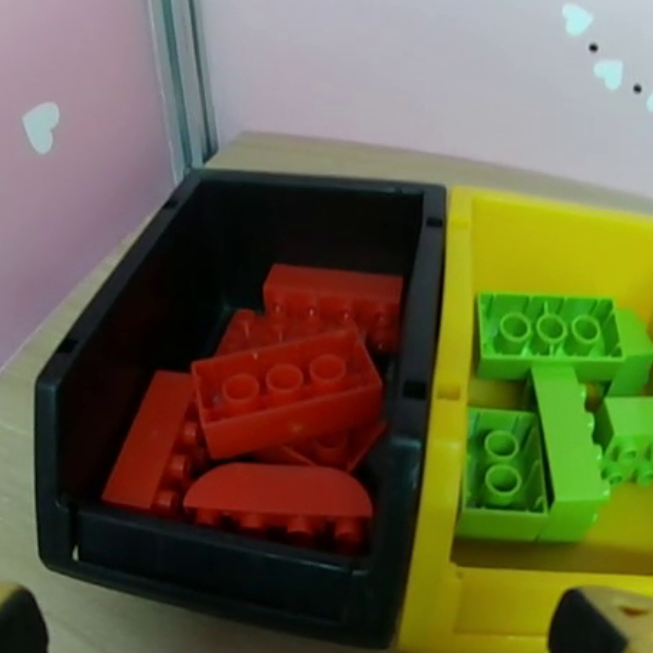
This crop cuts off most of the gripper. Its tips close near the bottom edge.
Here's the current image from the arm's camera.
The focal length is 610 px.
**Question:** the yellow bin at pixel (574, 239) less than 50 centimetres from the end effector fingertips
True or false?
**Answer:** true

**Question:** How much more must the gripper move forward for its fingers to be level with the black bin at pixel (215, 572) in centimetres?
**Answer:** 6.1

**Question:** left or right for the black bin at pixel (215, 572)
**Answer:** left

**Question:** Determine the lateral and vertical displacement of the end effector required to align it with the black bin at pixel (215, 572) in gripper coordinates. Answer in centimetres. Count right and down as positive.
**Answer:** -2.5, 5.8

